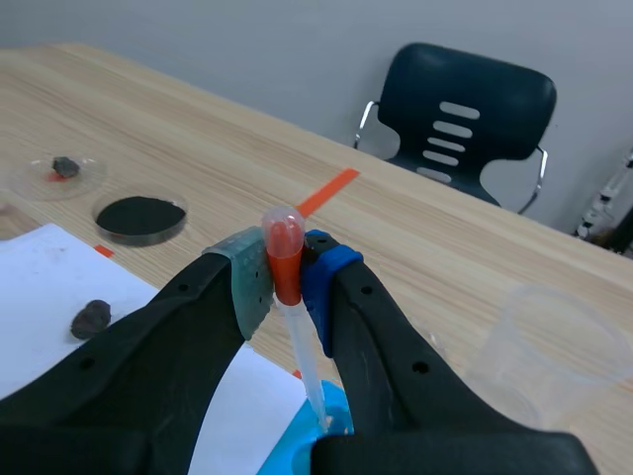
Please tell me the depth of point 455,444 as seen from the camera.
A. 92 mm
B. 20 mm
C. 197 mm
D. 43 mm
D

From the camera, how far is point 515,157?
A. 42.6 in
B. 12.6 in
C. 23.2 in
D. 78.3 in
A

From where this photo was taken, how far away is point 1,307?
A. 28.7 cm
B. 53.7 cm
A

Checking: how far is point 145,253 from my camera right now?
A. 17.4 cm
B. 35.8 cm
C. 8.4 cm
B

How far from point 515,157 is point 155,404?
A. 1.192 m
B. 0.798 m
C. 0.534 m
A

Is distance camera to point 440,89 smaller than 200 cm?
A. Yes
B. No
A

